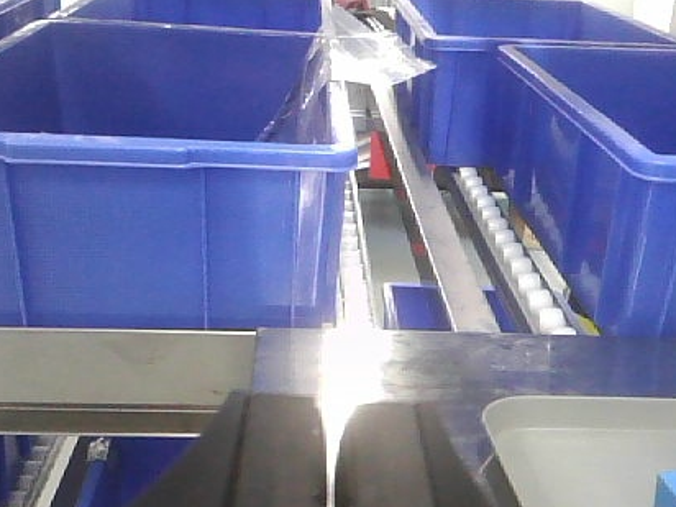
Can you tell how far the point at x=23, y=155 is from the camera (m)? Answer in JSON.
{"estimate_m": 0.53}

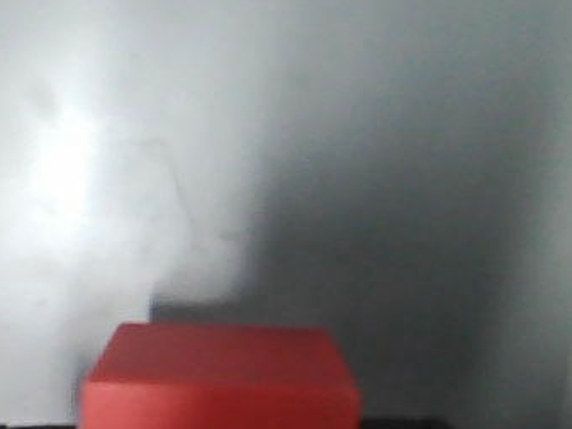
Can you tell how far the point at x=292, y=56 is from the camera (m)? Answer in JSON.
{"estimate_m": 0.15}

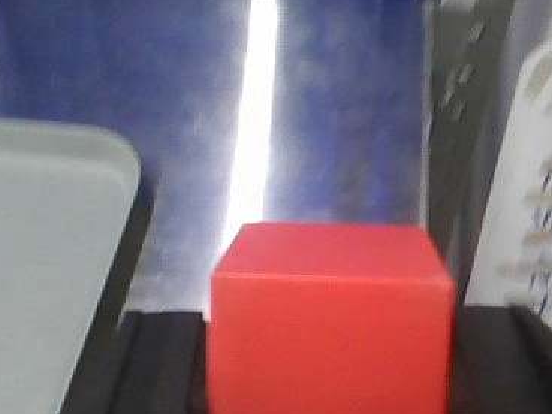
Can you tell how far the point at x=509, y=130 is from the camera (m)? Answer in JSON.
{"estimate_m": 0.74}

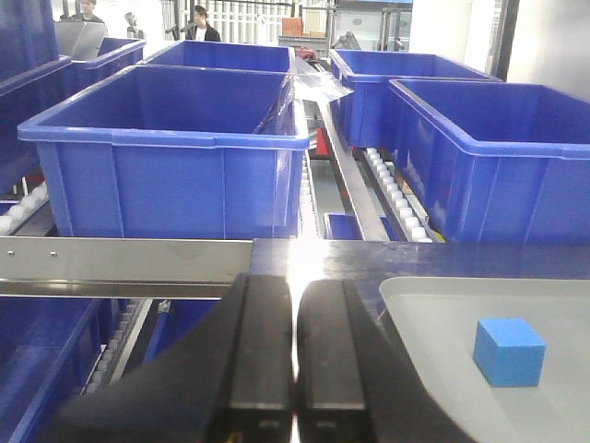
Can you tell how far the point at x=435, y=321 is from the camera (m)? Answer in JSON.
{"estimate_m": 0.41}

